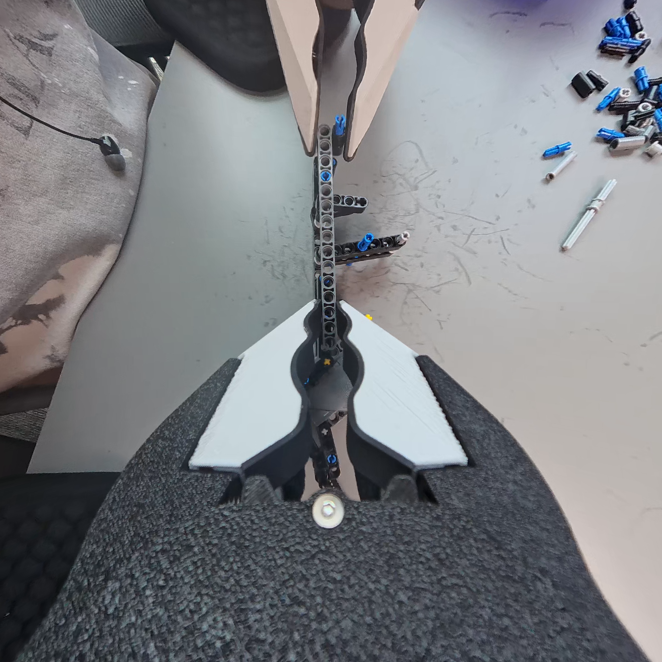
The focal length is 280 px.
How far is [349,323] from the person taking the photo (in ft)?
0.381

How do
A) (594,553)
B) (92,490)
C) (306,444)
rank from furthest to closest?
1. (92,490)
2. (594,553)
3. (306,444)

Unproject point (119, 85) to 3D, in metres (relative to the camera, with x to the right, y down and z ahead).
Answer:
(-0.176, -0.205, 0.233)

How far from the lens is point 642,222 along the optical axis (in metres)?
0.188

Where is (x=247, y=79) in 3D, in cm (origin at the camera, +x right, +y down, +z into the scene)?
(-6.7, -20.2, 22.4)

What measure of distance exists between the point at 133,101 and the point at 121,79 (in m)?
0.026

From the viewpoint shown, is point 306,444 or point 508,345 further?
point 508,345

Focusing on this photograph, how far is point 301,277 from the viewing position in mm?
209

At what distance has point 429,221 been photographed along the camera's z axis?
8.00 inches

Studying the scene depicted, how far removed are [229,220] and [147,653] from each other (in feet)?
0.758

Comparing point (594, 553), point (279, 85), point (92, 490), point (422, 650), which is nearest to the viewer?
point (422, 650)

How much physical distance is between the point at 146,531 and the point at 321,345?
0.335 ft

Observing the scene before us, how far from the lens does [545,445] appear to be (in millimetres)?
178

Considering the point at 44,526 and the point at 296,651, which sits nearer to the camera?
the point at 296,651

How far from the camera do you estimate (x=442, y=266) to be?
0.651 ft

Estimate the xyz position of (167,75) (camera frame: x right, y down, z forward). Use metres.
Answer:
(-0.141, -0.221, 0.241)

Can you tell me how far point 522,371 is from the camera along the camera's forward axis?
0.185 meters

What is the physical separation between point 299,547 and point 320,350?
0.334 ft

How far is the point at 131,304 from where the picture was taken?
220 mm

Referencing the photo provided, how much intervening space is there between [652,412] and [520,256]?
0.125m

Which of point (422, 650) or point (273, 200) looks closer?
point (422, 650)

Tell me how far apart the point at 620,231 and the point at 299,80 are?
0.735ft

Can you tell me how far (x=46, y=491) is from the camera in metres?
0.192
